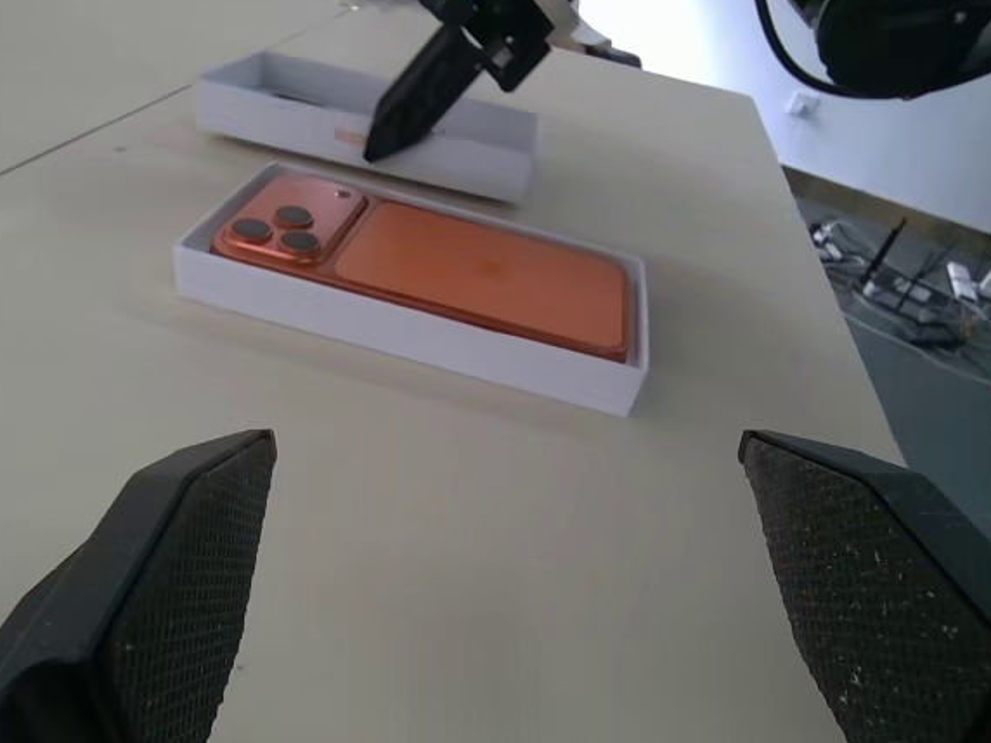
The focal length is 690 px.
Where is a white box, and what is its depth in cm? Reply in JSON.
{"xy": [274, 99], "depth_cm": 35.1}
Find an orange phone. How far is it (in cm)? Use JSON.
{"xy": [505, 281], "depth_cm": 26.7}
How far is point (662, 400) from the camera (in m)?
0.26
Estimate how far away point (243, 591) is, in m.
0.09
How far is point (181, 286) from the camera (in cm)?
25.6
